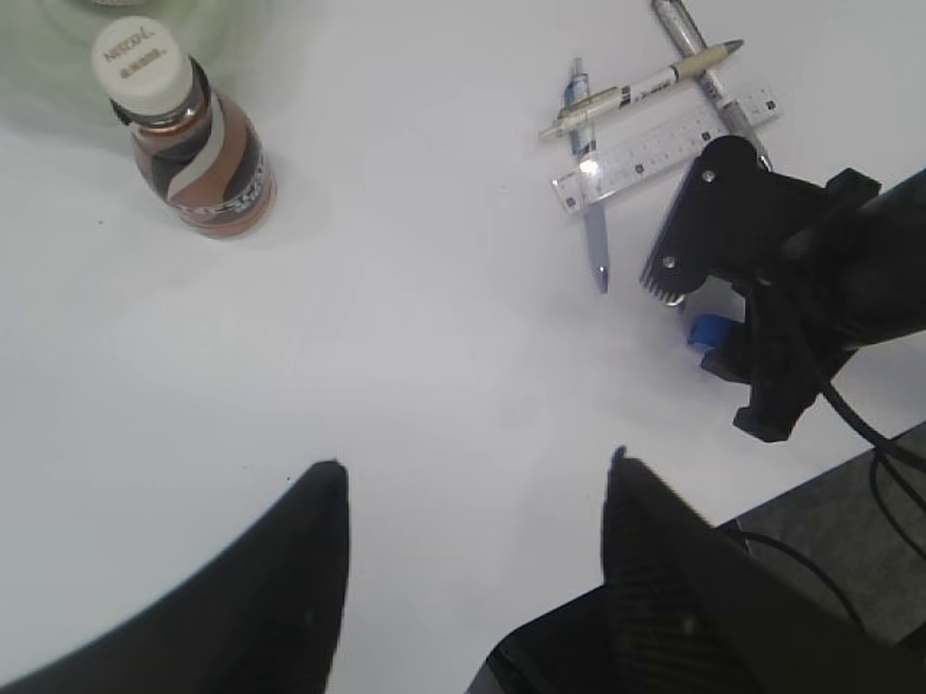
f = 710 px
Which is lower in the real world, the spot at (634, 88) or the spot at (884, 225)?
The spot at (634, 88)

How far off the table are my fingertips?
Approximately 30.0 cm

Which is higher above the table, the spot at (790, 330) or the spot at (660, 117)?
The spot at (790, 330)

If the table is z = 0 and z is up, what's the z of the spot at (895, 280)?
Approximately 20.1 cm

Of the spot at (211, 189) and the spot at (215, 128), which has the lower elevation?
The spot at (211, 189)

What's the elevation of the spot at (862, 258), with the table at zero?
Approximately 18.8 cm

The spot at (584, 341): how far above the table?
Approximately 0.0 cm

